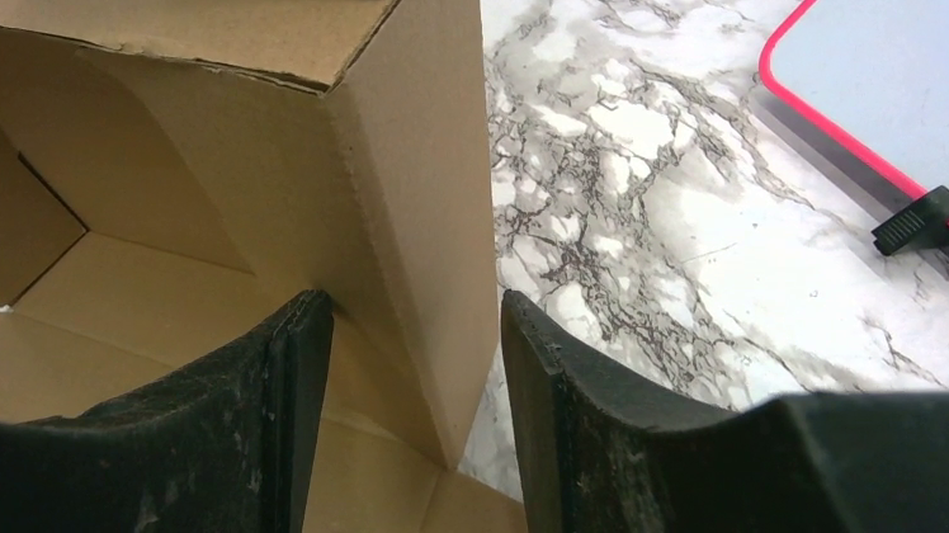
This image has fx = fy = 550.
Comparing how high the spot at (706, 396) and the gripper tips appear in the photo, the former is lower.
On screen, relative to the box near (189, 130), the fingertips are lower.
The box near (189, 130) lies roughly 0.071 m from the fingertips.
